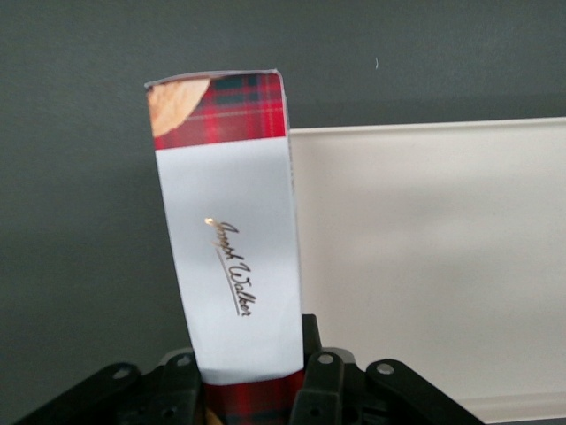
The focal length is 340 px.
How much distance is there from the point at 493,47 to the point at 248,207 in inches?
10.74

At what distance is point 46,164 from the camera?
10.08 inches

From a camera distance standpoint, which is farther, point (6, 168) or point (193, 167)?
point (6, 168)

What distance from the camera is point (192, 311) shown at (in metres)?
0.097

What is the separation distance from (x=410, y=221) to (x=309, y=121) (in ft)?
0.382

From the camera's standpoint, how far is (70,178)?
0.850 ft

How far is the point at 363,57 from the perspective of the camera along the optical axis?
0.255 meters

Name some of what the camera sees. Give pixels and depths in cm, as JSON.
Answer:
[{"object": "red cookie box", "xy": [228, 220], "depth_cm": 8.9}]

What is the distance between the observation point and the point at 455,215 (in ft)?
0.932

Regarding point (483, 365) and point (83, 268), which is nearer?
point (83, 268)

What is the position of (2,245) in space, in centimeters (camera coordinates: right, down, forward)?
(-22.1, 2.2, 26.6)

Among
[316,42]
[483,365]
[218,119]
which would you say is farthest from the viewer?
[483,365]

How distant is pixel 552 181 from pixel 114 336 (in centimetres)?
38.8

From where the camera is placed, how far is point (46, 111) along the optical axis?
0.249 meters

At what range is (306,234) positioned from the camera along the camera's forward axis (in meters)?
0.278

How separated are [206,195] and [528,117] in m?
0.294

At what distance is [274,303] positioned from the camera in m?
0.097

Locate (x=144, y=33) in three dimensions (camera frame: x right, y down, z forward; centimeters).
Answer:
(-10.0, -13.1, 24.3)
